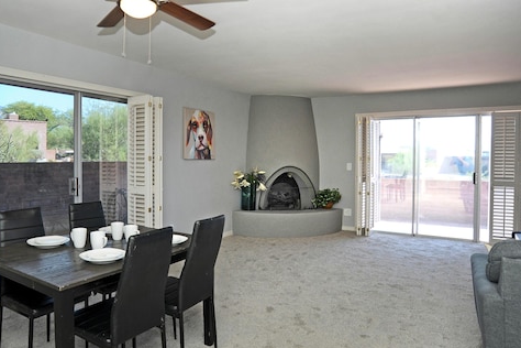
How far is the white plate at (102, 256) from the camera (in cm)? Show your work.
Edges: (79, 257), (125, 254)
True span ≈ 24.9 cm
Span in pixels = √((125 - 79)² + (257 - 254)²) = 46 px
Focal length ≈ 410 px
Depth = focal length × true span / span in pixels = 410 × 24.9 / 46 = 221.9 cm
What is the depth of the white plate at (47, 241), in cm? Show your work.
Edges: (26, 244), (70, 239)
True span ≈ 26.6 cm
Span in pixels = √((70 - 26)² + (244 - 239)²) = 44 px
Depth = focal length × true span / span in pixels = 410 × 26.6 / 44 = 247.9 cm
